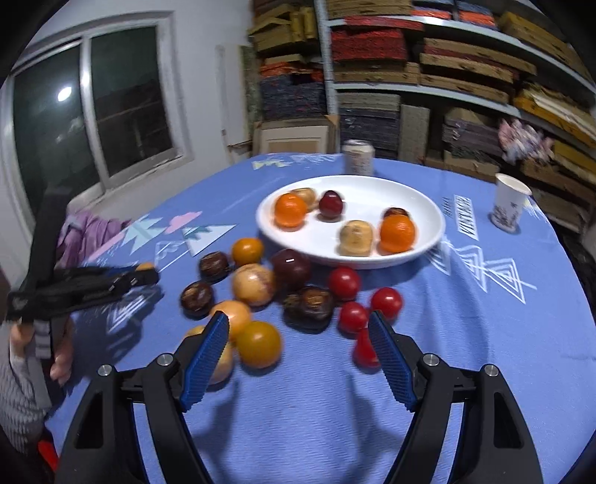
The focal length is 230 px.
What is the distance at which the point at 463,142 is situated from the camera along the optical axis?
923 millimetres

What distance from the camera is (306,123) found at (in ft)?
4.338

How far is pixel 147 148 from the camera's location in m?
1.081

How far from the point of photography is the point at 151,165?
112.9 centimetres

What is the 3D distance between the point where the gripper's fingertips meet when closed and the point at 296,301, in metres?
0.065

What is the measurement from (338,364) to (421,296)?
0.108 metres

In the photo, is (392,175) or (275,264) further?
(392,175)

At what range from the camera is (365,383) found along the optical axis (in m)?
0.146

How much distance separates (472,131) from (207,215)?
1.362 metres

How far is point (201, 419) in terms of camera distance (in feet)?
0.419

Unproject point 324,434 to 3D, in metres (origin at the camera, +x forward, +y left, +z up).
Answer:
(0.118, -0.017, -0.121)

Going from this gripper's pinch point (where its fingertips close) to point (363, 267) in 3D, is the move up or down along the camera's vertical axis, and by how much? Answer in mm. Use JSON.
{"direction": "up", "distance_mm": 23}

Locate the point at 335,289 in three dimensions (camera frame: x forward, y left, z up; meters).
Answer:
(0.206, -0.033, -0.032)

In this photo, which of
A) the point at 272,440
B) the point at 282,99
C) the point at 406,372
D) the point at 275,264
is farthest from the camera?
the point at 282,99

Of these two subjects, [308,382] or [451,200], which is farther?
[451,200]

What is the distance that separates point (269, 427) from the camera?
12.4cm

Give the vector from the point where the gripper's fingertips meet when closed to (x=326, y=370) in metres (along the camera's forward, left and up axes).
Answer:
(0.031, -0.019, -0.053)

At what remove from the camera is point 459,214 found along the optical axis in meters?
0.333

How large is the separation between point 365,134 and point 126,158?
1.472 m

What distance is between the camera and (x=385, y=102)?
107.0 centimetres

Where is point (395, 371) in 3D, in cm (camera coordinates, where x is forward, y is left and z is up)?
(7.2, -3.5, -4.3)

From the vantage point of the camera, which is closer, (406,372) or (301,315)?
(406,372)

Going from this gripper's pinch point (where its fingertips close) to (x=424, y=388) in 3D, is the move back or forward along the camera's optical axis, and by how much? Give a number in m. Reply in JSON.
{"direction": "back", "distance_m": 0.072}

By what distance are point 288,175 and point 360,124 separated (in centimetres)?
101.1

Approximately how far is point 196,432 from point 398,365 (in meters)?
0.152

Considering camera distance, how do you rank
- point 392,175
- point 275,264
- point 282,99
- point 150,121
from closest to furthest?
point 275,264 → point 392,175 → point 150,121 → point 282,99

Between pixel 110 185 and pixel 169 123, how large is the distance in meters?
0.544
